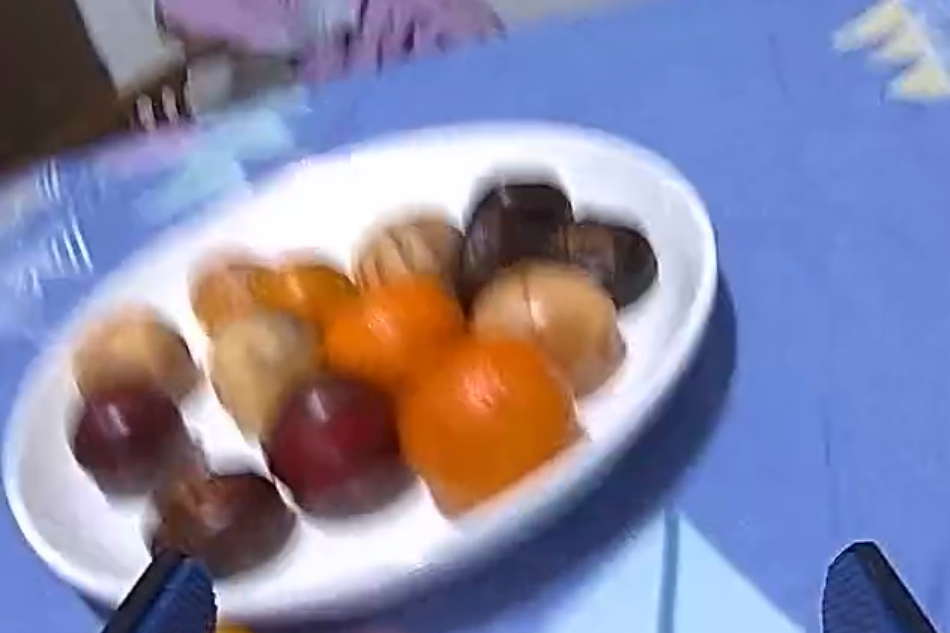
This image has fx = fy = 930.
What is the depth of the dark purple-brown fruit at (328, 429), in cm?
26.0
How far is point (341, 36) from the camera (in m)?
1.07
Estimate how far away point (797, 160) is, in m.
0.38
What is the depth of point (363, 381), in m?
0.26
